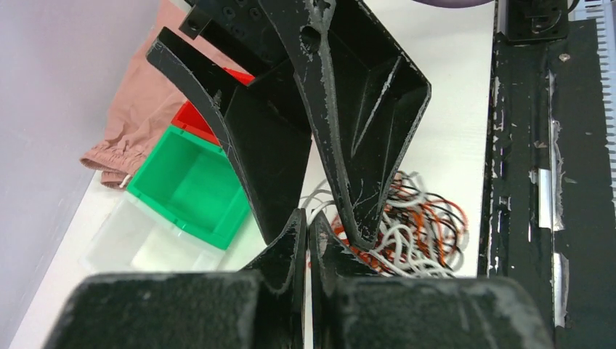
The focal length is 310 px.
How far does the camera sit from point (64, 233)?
0.601m

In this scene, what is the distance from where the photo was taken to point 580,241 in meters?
0.323

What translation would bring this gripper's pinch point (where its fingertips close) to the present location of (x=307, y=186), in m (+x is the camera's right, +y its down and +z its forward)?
(-0.006, -0.003, 0.306)

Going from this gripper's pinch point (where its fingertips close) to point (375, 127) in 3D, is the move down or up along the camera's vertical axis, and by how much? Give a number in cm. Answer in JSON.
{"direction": "up", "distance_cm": 3.9}

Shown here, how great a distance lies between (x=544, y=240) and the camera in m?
0.335

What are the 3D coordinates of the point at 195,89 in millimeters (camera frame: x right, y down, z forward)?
(-58, -43, 156)

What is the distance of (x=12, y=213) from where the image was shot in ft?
1.778

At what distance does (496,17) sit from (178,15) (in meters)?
0.647

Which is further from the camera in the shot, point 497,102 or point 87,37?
point 87,37

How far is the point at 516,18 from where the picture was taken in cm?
43.8

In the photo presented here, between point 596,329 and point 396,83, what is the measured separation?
33.2cm

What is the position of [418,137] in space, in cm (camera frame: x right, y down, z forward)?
(14.5, -5.3, 43.2)

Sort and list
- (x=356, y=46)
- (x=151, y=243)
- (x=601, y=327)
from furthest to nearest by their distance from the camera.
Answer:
(x=151, y=243)
(x=601, y=327)
(x=356, y=46)

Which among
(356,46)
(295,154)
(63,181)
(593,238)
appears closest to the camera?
(356,46)

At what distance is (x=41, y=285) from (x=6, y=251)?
0.082 metres

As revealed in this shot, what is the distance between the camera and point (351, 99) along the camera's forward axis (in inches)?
5.10

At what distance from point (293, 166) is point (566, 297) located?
0.319 metres

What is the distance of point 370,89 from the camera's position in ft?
0.449

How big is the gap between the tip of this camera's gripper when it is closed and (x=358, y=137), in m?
0.045

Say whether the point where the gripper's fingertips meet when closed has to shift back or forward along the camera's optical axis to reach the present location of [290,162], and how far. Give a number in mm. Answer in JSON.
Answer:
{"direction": "forward", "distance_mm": 31}

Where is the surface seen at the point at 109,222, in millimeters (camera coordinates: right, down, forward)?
(-300, 70, 458)

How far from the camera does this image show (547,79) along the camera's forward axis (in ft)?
1.309

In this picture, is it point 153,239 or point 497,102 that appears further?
point 153,239

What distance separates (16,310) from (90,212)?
0.662 ft

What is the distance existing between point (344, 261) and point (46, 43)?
2.435 ft

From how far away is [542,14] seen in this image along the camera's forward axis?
0.424m

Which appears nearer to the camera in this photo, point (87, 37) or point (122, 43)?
point (87, 37)
